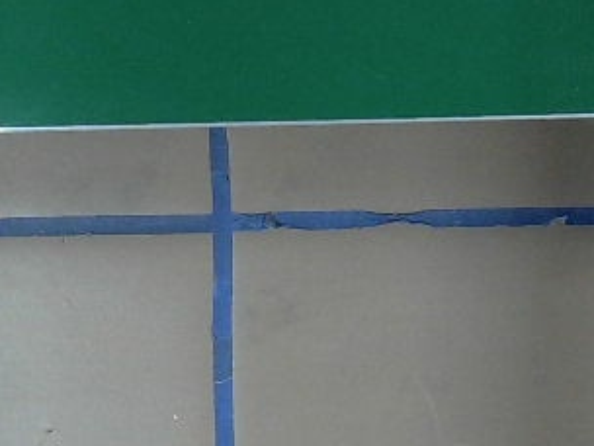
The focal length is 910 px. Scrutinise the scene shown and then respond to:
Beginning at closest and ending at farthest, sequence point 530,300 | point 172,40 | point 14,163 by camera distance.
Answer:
point 172,40, point 14,163, point 530,300

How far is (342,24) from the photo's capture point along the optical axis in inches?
15.73

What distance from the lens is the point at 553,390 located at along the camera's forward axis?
0.50m

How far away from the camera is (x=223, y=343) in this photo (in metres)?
0.48

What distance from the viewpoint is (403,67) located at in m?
0.40

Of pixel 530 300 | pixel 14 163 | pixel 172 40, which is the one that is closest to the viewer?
pixel 172 40

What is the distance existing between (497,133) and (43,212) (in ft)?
0.79

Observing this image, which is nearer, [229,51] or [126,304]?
[229,51]

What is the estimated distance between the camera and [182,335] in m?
0.48

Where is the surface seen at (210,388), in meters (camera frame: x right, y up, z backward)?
(-0.047, -0.089, -0.484)

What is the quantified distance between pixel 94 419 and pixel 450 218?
219 mm

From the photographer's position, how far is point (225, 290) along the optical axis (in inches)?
18.94

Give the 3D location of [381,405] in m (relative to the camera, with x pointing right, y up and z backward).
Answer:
(0.046, -0.099, -0.493)

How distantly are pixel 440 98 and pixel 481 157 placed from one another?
9.2 cm

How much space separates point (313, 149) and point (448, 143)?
0.07 metres

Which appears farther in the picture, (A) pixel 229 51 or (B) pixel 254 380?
(B) pixel 254 380

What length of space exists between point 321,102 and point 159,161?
0.366ft

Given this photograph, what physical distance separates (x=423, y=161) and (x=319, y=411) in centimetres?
14.5

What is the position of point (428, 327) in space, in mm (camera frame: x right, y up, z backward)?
(71, -56, -492)

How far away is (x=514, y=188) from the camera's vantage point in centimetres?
49.1

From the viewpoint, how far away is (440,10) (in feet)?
1.32

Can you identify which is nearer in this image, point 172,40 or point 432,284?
point 172,40

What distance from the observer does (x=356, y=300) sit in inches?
19.20
